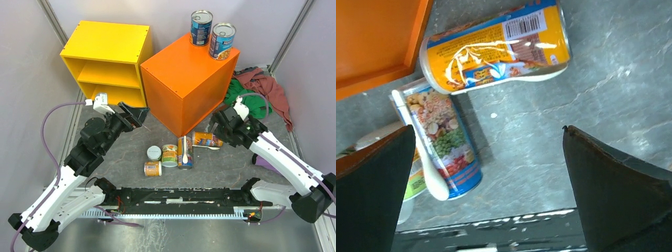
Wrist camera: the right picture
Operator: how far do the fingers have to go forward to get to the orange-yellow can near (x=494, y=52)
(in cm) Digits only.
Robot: 10.7
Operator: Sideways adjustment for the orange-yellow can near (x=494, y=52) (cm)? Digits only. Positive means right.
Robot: 0.5
